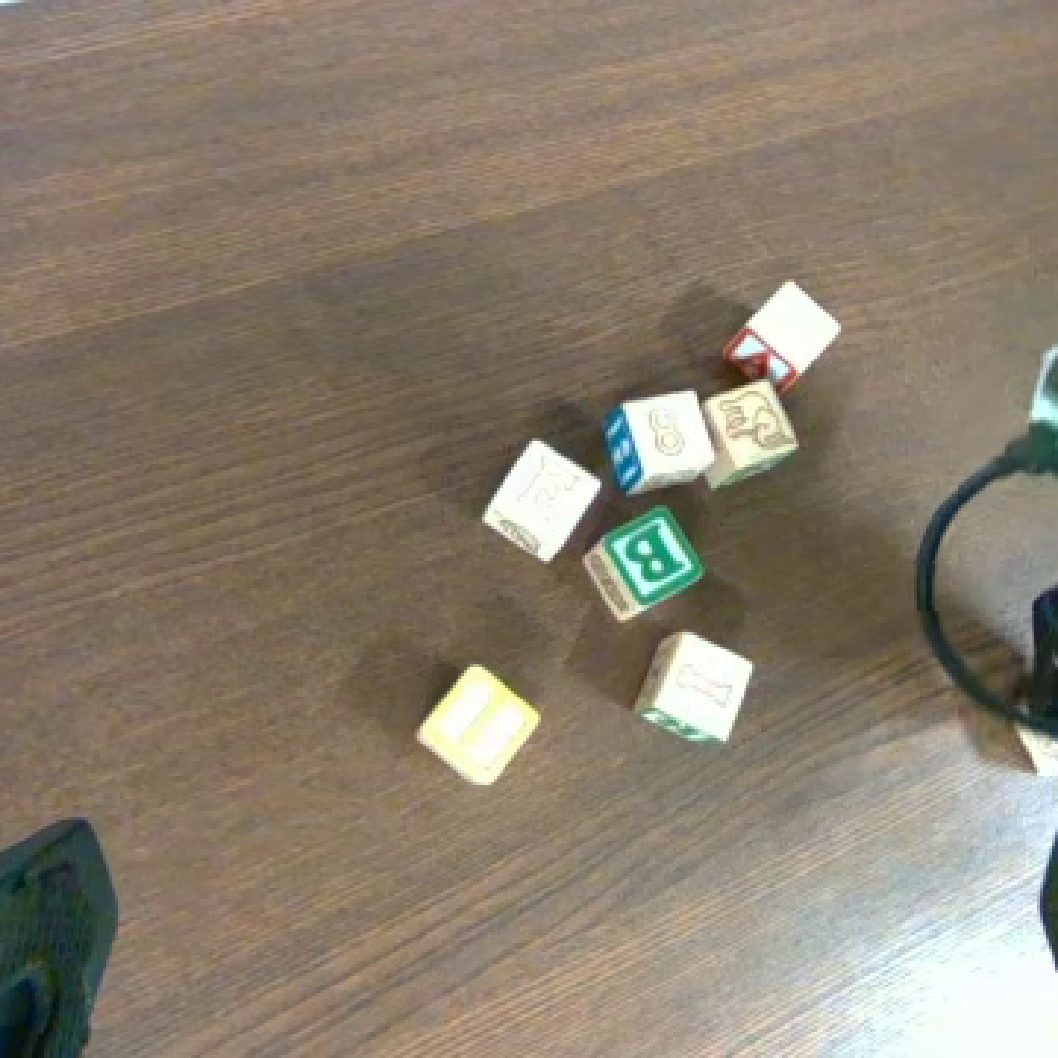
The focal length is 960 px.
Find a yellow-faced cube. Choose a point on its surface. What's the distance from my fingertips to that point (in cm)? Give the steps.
Where the fingertips would meet: pixel (574, 868), depth ~ 9.5 cm
Yellow-faced cube: pixel (480, 724), depth ~ 32.1 cm
Forward = object depth - fingertip depth = 32.1 - 9.5 = 22.6 cm
Right of the fingertips ~ -3.4 cm
Down from the fingertips ~ 3.1 cm
Distance = sqrt(forward**2 + right**2 + down**2) = sqrt(22.6**2 + (-3.4)**2 + 3.1**2) = 23.1 cm
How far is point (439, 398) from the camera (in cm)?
38.1
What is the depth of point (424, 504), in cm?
36.9
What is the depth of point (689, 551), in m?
0.355
